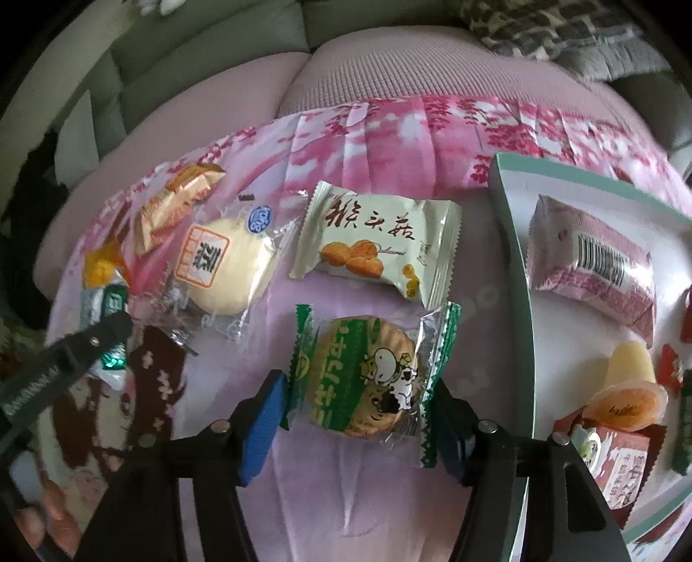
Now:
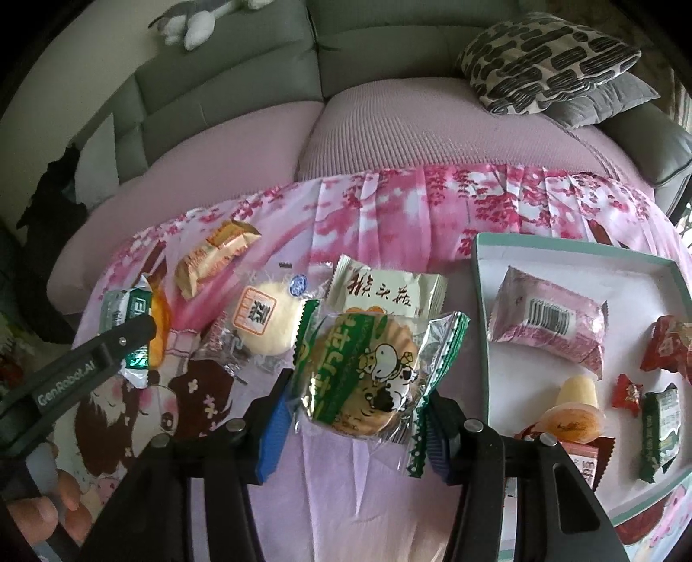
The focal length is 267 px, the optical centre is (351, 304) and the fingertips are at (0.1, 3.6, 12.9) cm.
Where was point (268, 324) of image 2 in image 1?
[217, 272]
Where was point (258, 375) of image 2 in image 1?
[212, 343]
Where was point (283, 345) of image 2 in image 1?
[239, 300]
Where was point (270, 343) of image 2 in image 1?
[224, 299]
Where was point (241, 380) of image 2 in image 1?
[192, 351]
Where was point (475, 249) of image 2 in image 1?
[497, 171]
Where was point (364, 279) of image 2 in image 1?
[349, 207]
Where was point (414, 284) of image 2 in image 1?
[418, 212]
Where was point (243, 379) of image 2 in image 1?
[193, 349]
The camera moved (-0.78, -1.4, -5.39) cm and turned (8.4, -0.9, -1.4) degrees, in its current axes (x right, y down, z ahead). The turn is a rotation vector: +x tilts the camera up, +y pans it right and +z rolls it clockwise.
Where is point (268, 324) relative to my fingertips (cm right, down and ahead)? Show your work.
Match in image 1: (217, 272)
Lens distortion: too large to triangulate
Estimated depth: about 17.9 cm
Right of the camera: about -5.8 cm
Down from the camera: about 1.4 cm
Offset = (right, down, depth) - fingertips = (-5.8, 1.4, 17.9) - (0.1, 3.6, 12.9) = (-5.9, -2.2, 5.0) cm
If I closed now, would that point be between the fingertips? no
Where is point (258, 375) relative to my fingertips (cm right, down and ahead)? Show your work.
Match in image 1: (212, 343)
Lens distortion: too large to triangulate
Estimated depth: about 17.7 cm
Right of the camera: about -6.6 cm
Down from the camera: about 5.0 cm
Offset = (right, down, depth) - fingertips = (-6.6, 5.0, 17.7) - (0.1, 3.6, 12.9) = (-6.7, 1.4, 4.8) cm
If I closed now, would that point be between the fingertips? no
